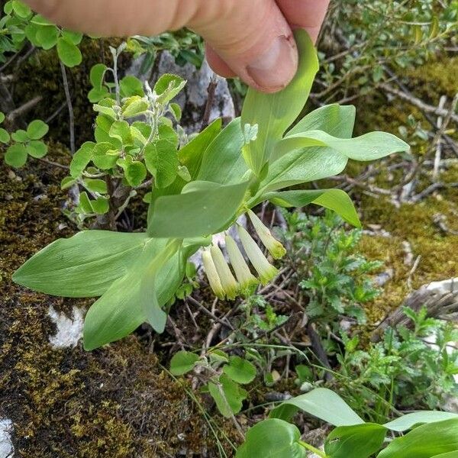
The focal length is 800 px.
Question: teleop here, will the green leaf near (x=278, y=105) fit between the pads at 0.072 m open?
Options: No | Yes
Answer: Yes

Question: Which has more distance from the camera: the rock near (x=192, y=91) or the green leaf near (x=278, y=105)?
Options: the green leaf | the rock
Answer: the rock

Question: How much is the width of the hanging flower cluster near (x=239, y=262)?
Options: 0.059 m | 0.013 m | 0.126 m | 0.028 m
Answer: 0.059 m

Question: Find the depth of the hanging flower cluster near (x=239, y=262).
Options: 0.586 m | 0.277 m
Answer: 0.586 m

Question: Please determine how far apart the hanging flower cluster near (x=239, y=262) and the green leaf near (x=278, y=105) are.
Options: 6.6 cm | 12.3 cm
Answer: 12.3 cm

